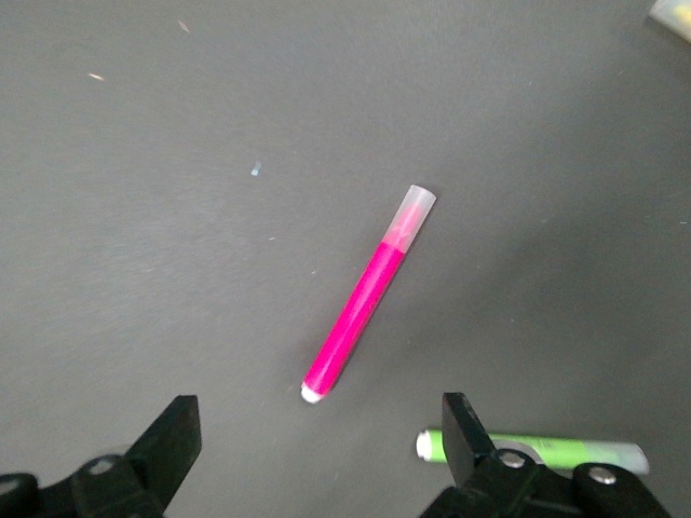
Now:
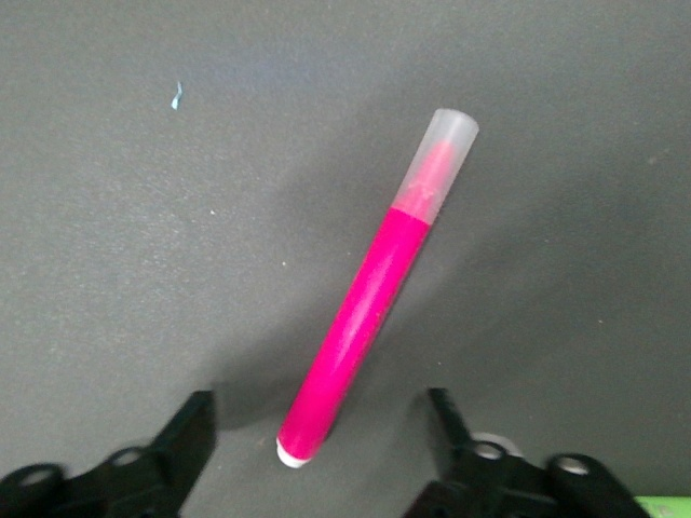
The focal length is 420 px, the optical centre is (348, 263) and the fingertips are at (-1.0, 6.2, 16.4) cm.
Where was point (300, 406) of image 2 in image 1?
[318, 364]
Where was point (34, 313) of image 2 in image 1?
[154, 296]
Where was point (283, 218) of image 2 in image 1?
[315, 244]
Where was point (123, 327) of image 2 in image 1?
[209, 308]
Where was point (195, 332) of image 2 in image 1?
[254, 313]
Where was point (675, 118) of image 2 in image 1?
[557, 196]
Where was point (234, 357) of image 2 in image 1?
[277, 329]
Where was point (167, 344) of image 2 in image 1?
[236, 320]
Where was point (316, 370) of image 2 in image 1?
[330, 340]
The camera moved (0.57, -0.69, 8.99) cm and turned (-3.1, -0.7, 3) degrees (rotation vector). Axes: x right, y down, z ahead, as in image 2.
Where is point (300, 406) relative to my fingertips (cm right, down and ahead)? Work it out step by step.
Match in image 1: (318, 364)
Lens distortion: small
Corrected for the turn = (318, 364) rotated by (3.1, 0.7, -3) degrees = (328, 341)
Disparity in y = 341 - 406 = -65 px
Pixels from centre = 341 - 263 = 78 px
Depth = (focal length * move down - pixels from centre * move ahead) / disparity = (420 * (-0.69) - 78 * 8.99) / (-65) = (-289.8 - 701.22) / (-65) = -991.02 / (-65) = 15.2 cm
Right of the camera = (x - centre x) * depth / focal length = (300 - 348) * 15.2 / 420 = -1.7 cm
Down from the camera = (y - centre y) * depth / focal length = (406 - 263) * 15.2 / 420 = 5.2 cm
From the fingertips = (right, down, depth) - fingertips = (-1.7, 5.2, 15.2) - (-1.0, 6.2, 16.4) = (-0.7, -1.0, -1.2) cm
Between the fingers? maybe
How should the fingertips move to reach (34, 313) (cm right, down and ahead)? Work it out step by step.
Match in image 1: (154, 296)
Lens distortion: small
Corrected for the turn = (154, 296) rotated by (3.1, 0.7, -3) degrees = (162, 283)
Disparity in x = 162 - 34 = 128 px
Pixels from centre = 162 - 348 = -186 px
Depth = (focal length * move right - pixels from centre * move ahead) / disparity = (420 * 0.57 - (-186) * 8.99) / 128 = (239.4 - (-1672.14)) / 128 = 1911.54 / 128 = 14.9 cm
Right of the camera: about -11.3 cm
Down from the camera: about 1.8 cm
From the fingertips = (right, down, depth) - fingertips = (-11.3, 1.8, 14.9) - (-1.0, 6.2, 16.4) = (-10.3, -4.4, -1.5) cm
Between the fingers? no
